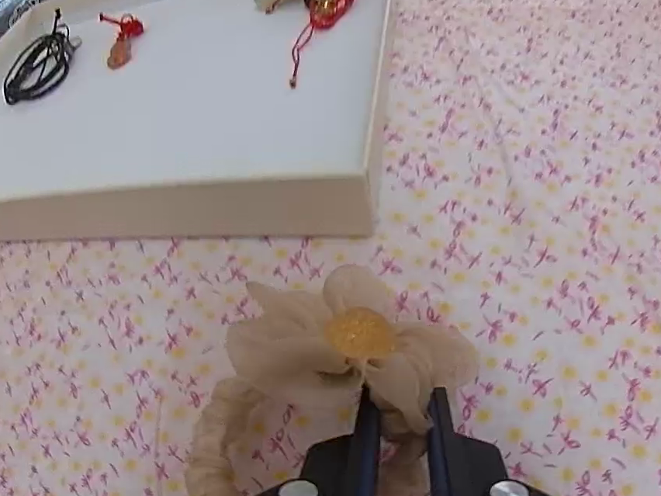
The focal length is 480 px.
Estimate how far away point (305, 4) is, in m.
0.262
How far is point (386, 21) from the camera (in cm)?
19.4
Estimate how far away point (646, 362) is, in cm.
14.6
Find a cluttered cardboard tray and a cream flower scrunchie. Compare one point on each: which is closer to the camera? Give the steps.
Cluttered cardboard tray: at (194, 140), depth ~ 20.7 cm
Cream flower scrunchie: at (310, 350), depth ~ 11.1 cm
Compare the depths: 11.1 < 20.7
Answer: cream flower scrunchie
